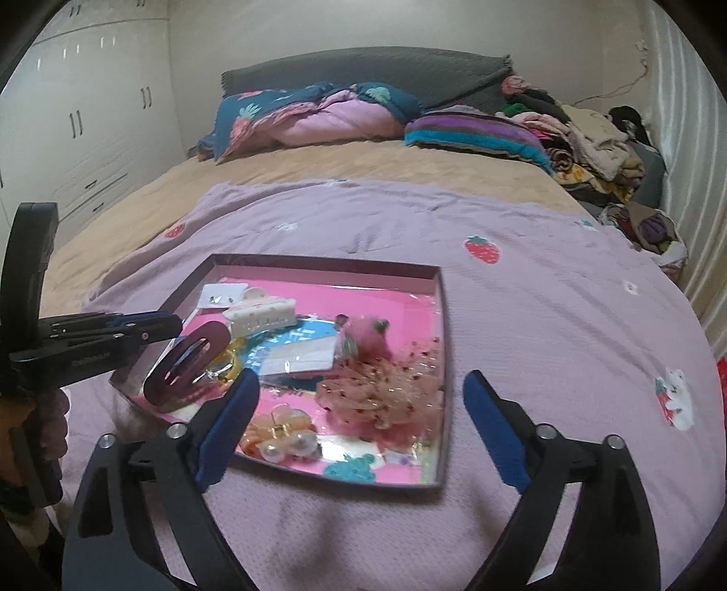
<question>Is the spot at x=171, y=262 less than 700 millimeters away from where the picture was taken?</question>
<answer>yes</answer>
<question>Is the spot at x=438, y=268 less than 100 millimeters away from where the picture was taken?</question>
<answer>no</answer>
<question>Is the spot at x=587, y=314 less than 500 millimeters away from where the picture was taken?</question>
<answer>yes</answer>
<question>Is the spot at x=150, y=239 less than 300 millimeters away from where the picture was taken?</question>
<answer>no</answer>
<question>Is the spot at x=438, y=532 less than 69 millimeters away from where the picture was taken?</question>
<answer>no</answer>
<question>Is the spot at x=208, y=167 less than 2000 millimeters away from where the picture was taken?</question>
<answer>yes</answer>
